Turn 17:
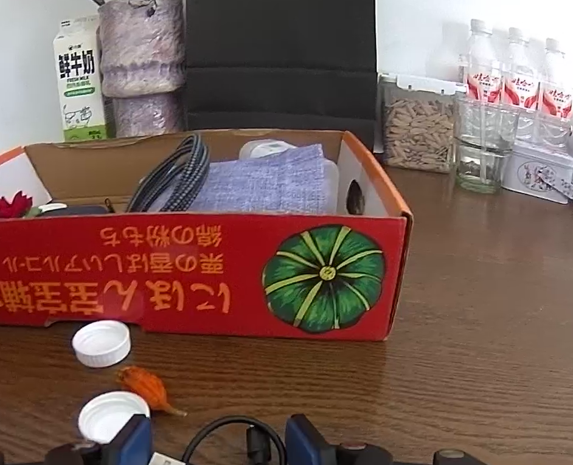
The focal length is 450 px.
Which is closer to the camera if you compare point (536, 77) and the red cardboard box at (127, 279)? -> red cardboard box at (127, 279)
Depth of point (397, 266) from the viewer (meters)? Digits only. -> 0.214
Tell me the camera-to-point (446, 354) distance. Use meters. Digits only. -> 0.226
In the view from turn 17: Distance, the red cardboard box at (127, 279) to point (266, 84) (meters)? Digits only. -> 0.432
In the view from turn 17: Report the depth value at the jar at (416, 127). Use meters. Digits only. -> 0.573
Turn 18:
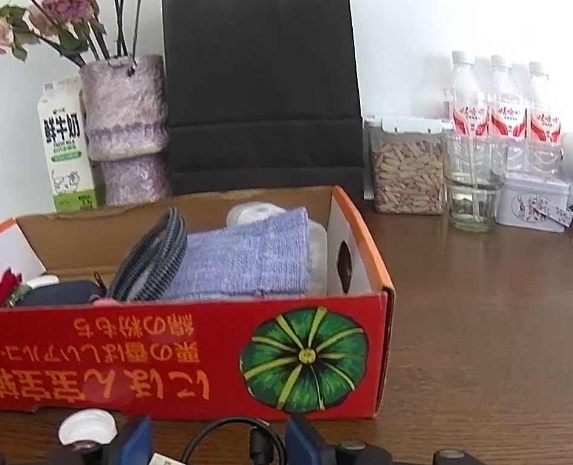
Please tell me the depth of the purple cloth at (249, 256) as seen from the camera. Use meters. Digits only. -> 0.268
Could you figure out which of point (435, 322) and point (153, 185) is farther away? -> point (153, 185)
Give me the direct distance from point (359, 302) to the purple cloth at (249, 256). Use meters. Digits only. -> 0.095
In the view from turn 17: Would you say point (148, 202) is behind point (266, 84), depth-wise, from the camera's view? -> No
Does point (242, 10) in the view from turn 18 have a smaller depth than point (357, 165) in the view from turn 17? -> No
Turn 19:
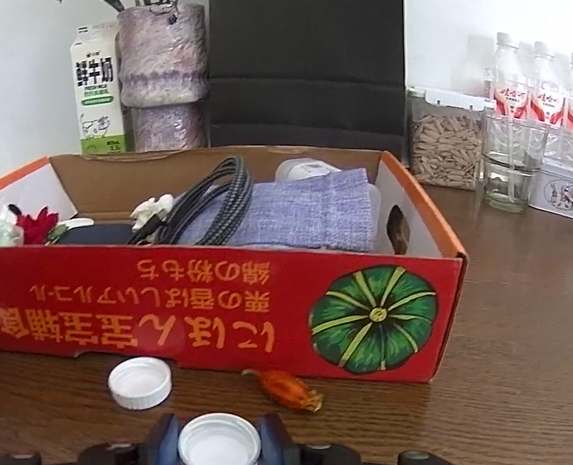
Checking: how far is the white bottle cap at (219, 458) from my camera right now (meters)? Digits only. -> 0.114
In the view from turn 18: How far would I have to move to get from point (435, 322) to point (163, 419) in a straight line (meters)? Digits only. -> 0.200
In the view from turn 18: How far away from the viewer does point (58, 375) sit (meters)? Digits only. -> 0.203
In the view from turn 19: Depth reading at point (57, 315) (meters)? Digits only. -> 0.207
